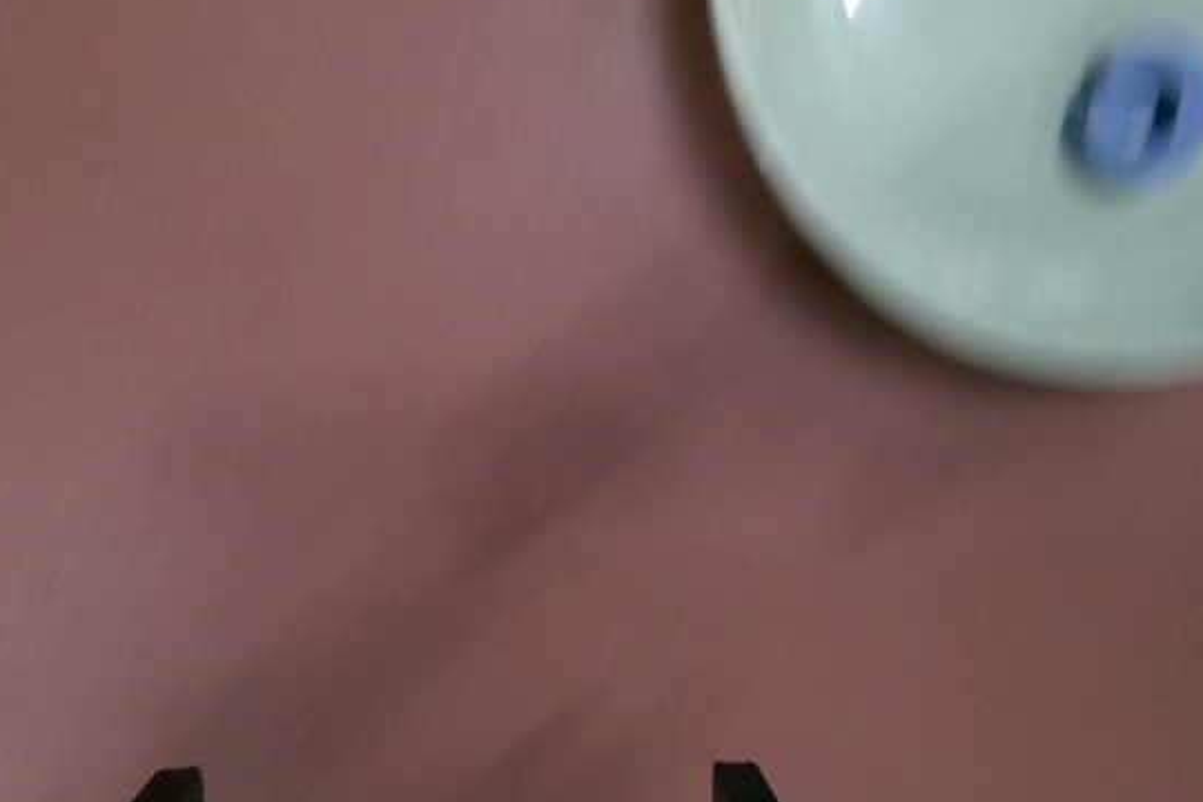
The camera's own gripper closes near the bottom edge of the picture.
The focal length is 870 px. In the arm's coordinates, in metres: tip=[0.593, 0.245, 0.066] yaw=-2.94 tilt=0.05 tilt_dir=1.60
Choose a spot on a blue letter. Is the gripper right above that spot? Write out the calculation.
Blue letter: pixel (1141, 108)
Where the gripper would land: (474, 644)
Gap right in the image ≈ 0.160 m
Gap up in the image ≈ 0.136 m
Image right, in the arm's axes = (cos(yaw), sin(yaw)) = (cos(-2.94), sin(-2.94)) = (-0.980, -0.200)
Image up, in the arm's axes = (-sin(yaw), cos(yaw)) = (0.200, -0.980)
Move = gap right × image right + gap up × image up = 0.160 × (-0.980, -0.200) + 0.136 × (0.200, -0.980) = (-0.130, -0.165) m
New position = tip + move = (0.593, 0.245) + (-0.130, -0.165) = (0.463, 0.080) m
Length of the move = √((-0.130)² + (-0.165)²) = 0.210 m
Lined up (within 0.02 m)? 0.210 ≥ 0.02, so no
